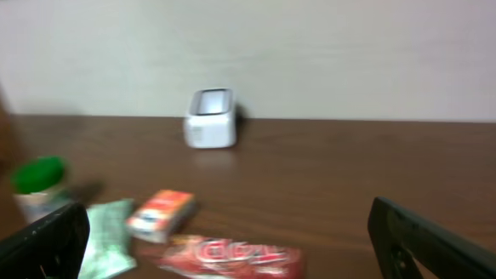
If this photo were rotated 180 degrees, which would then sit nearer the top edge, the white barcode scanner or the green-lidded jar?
the green-lidded jar
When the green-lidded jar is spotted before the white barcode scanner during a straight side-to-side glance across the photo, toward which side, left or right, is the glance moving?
right
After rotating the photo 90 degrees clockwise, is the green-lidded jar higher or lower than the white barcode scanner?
higher
